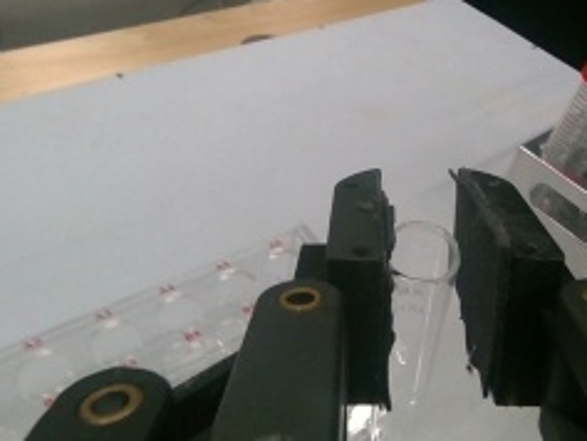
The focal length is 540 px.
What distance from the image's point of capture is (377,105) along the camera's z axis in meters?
0.440

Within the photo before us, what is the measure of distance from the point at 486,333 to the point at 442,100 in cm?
40.5

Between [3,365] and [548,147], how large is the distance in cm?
28.0

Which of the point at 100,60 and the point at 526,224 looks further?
the point at 100,60

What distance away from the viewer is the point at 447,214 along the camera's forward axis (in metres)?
0.358

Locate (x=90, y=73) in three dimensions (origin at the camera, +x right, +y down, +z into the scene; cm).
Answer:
(-16.8, -12.4, 47.0)

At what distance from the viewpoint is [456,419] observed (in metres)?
0.260

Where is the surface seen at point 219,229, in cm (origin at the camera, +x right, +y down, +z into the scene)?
(-4.4, 0.5, 33.5)

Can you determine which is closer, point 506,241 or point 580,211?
point 506,241

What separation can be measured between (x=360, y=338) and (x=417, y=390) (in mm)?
56

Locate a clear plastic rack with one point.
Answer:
(90,345)

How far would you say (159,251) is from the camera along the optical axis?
0.320 meters

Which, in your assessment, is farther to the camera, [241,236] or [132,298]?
[241,236]

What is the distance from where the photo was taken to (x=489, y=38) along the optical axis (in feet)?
1.790

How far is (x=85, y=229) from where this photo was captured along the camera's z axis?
32.8 centimetres

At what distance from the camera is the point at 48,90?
0.415 meters

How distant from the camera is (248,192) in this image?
358 millimetres

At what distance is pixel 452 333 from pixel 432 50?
1.059 feet
